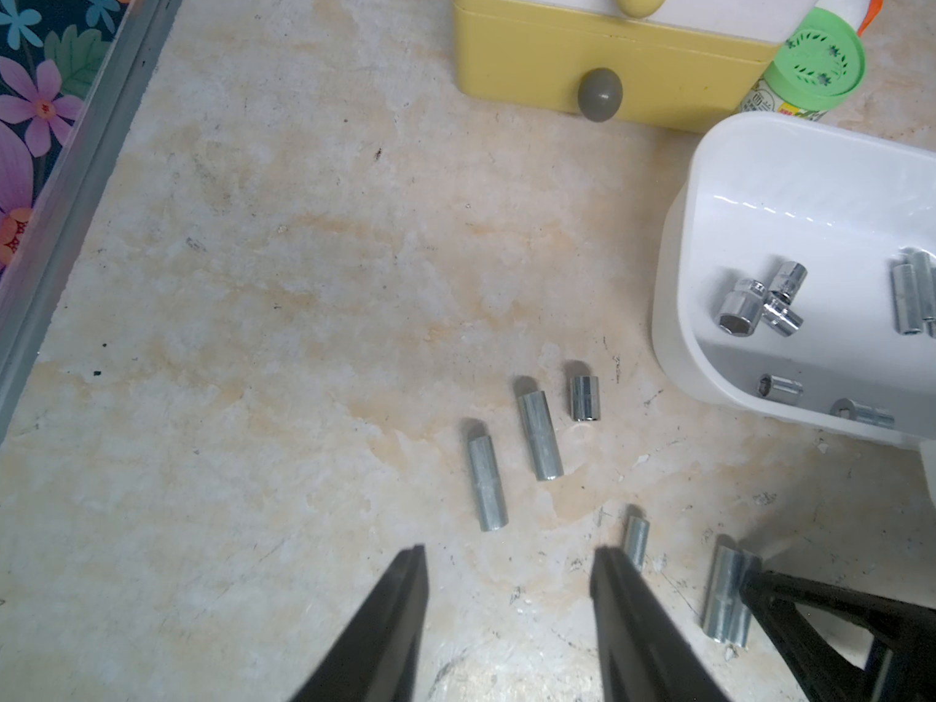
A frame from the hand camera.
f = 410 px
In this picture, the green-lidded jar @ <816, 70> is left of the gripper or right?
Right, no doubt.
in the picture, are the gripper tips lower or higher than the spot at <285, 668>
In the picture, the gripper tips appear higher than the spot at <285, 668>.
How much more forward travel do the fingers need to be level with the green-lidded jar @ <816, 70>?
Estimated 253 mm.
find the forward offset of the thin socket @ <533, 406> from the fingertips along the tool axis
The thin socket @ <533, 406> is 138 mm ahead.
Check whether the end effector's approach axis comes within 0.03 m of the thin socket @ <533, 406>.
nope
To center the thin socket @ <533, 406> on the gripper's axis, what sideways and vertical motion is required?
Move 8 mm right and 57 mm down.
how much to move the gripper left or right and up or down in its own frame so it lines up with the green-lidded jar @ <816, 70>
Move 196 mm right and 111 mm up.
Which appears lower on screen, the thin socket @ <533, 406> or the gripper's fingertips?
The gripper's fingertips are lower in the frame.
